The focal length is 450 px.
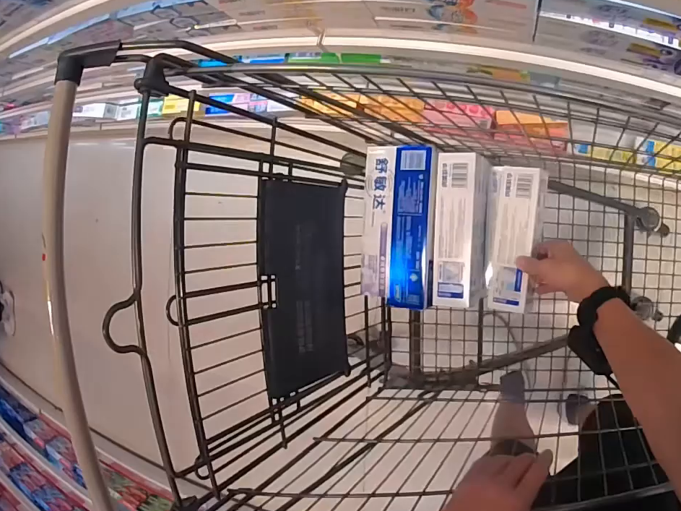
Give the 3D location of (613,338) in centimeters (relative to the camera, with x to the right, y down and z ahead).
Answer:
(25.9, 8.2, 36.3)

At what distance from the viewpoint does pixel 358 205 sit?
0.664 meters

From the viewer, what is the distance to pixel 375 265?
66.3 centimetres

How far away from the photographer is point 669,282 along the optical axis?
961 millimetres

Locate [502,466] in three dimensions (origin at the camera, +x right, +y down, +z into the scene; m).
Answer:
(0.144, 0.204, 0.372)

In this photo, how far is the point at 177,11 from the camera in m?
0.572

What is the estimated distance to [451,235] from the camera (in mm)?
606

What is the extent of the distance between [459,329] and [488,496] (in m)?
0.398

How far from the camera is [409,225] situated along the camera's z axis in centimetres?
61.6

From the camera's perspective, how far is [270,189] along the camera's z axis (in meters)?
0.523

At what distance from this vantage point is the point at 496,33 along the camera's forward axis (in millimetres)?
498

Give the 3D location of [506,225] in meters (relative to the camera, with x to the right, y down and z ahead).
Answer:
(0.220, -0.042, 0.562)

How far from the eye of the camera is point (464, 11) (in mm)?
451
